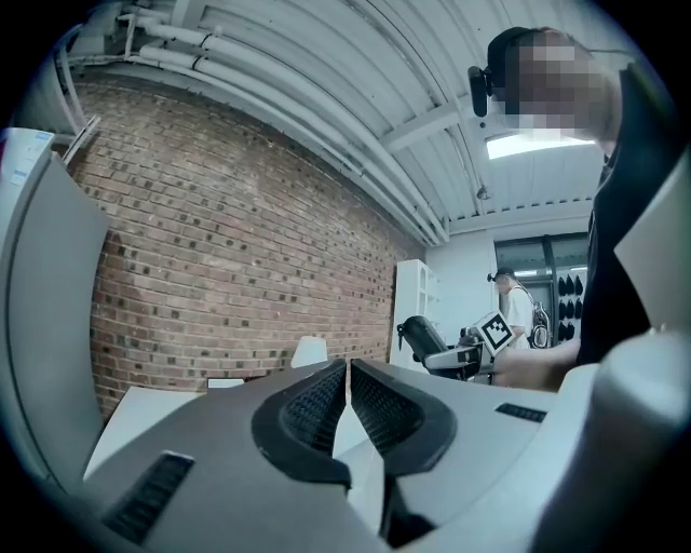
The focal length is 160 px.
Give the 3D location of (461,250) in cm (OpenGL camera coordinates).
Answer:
(194.3, 45.3, -236.2)

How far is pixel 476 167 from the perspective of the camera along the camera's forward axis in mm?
1393

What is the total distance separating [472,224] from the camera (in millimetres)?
2268

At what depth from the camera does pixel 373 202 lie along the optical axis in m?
1.772

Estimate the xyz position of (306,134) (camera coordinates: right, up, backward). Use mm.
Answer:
(-301, 1097, -993)

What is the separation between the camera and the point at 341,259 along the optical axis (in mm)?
1359

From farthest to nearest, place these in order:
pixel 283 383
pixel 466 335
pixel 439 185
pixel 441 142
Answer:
1. pixel 439 185
2. pixel 441 142
3. pixel 466 335
4. pixel 283 383

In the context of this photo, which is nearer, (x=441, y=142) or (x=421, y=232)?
(x=441, y=142)

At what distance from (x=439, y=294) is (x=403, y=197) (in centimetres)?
150.4

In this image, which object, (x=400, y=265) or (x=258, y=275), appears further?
(x=400, y=265)

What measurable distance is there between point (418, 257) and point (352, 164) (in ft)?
5.987

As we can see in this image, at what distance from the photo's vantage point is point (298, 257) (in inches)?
42.66

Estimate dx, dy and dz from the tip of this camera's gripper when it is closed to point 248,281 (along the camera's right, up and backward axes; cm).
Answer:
(-55.8, 2.9, -73.9)

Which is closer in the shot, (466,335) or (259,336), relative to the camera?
(466,335)

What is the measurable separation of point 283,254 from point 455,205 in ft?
8.516

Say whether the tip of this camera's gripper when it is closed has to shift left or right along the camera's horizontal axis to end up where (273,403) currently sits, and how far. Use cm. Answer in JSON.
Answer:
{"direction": "left", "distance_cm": 4.0}

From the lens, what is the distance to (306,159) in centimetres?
116.8

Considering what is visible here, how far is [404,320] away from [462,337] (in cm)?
144.1

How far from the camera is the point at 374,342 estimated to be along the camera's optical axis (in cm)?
158.0

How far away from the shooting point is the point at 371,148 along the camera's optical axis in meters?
1.111

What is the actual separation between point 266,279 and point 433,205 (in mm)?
2515

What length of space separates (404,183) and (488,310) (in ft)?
6.917

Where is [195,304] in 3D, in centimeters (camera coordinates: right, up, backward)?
(-75.3, -13.6, -64.5)

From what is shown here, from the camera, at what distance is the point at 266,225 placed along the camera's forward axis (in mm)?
937

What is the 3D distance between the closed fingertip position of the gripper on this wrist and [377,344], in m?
1.672

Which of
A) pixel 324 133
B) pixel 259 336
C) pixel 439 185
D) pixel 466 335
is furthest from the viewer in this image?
pixel 439 185

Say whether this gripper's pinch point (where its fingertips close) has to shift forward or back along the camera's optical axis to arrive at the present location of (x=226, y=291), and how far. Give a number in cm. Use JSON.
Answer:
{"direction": "forward", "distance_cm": 64.8}
